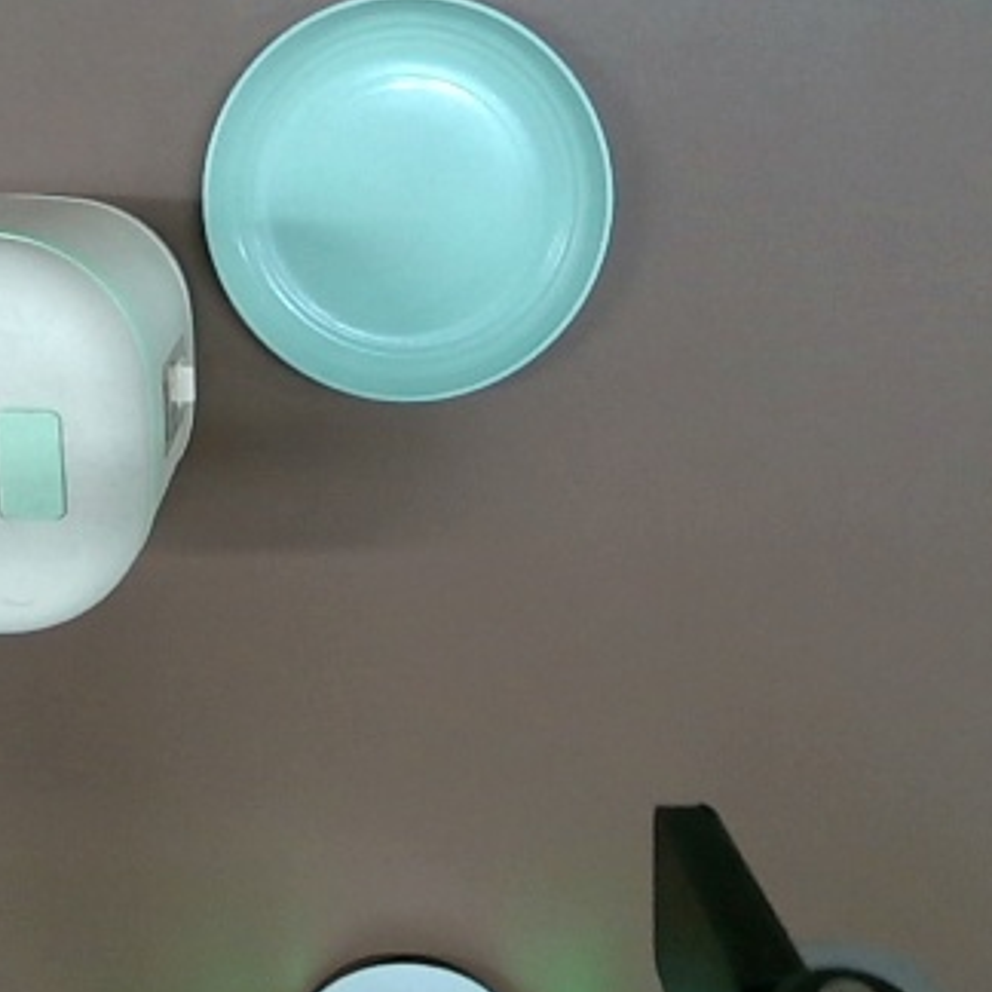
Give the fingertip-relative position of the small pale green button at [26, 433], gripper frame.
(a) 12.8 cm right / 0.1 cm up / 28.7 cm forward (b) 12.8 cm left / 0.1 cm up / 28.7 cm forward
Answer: b
